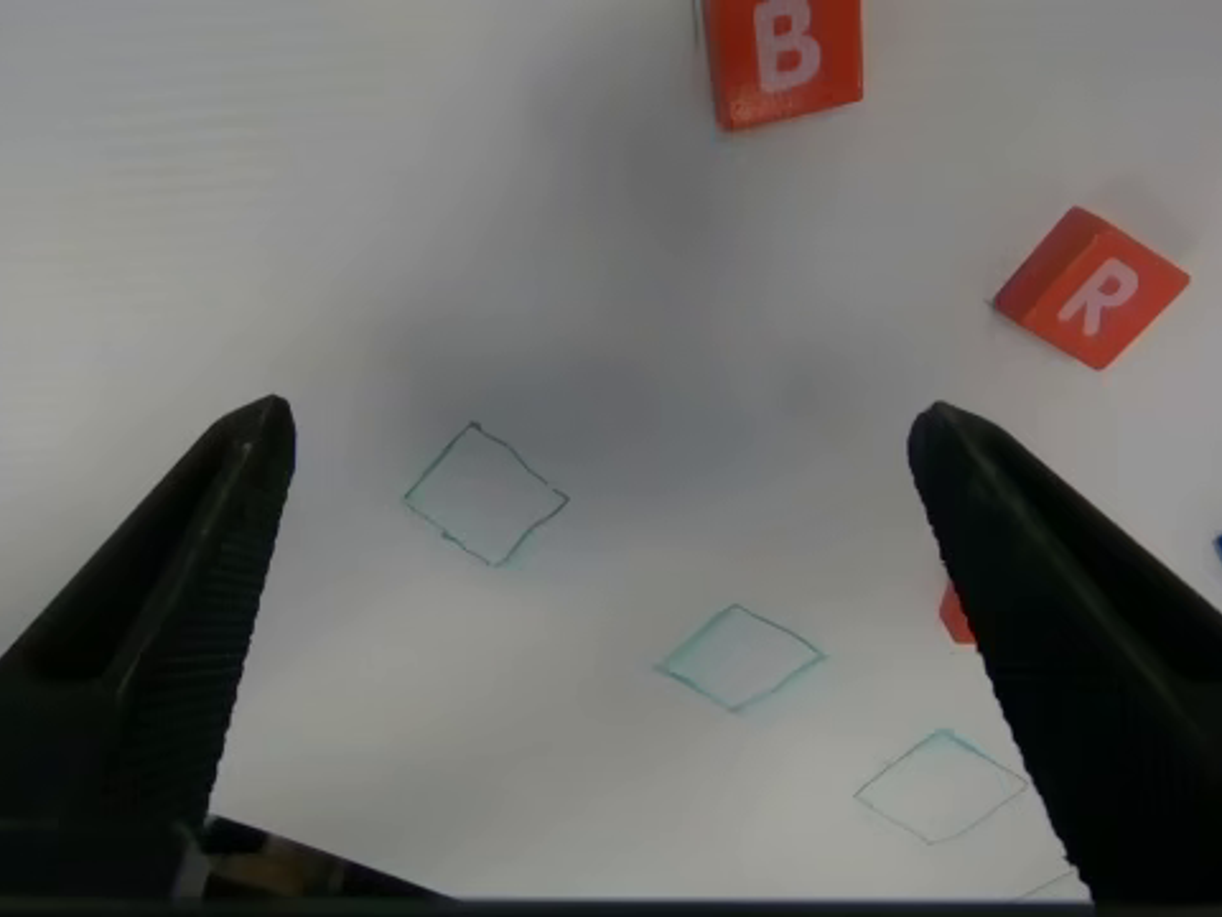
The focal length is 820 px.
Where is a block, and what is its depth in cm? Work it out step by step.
Pixel: (1093, 284)
Opposite edges: (1032, 252), (1146, 328)
Apparent size = sqrt((1146 - 1032)^2 + (328 - 252)^2) = 137 px
Physical size ≈ 3.4 cm
Depth = focal length * physical size / apparent size = 820 * 3.4 / 137 = 20.4 cm
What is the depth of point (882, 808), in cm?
33.3
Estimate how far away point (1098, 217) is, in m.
0.20
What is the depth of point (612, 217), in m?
0.21
